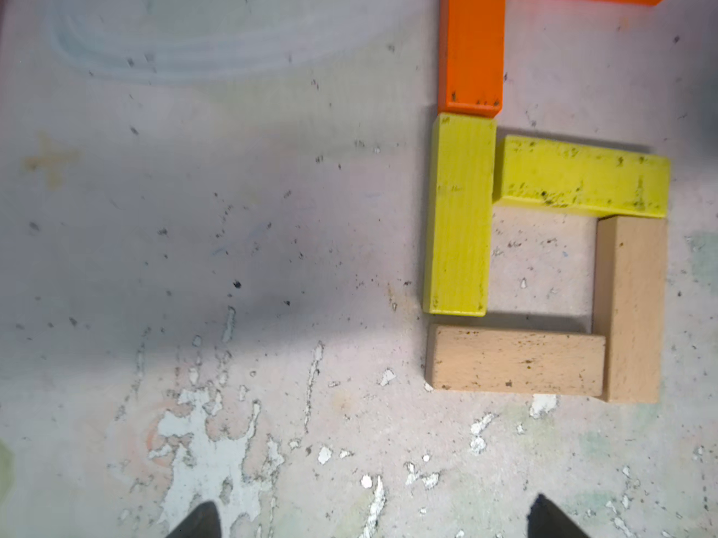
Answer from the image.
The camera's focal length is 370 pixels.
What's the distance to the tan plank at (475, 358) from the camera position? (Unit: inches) around 7.0 in
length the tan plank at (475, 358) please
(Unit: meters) around 0.091 m
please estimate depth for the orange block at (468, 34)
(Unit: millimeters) around 174 mm
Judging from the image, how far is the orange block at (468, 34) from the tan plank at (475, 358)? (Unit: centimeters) around 14.3 cm
